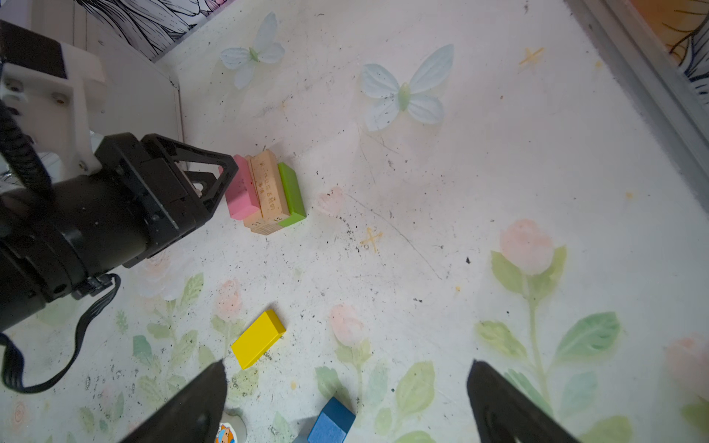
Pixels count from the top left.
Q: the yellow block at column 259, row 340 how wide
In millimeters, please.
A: 33 millimeters
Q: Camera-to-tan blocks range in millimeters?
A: 268 millimeters
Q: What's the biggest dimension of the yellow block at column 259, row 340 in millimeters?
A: 65 millimeters
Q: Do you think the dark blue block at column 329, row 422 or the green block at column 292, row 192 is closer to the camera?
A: The dark blue block
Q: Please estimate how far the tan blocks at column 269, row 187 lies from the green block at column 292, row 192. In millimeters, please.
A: 27 millimeters
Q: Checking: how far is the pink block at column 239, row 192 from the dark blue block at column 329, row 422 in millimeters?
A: 225 millimeters
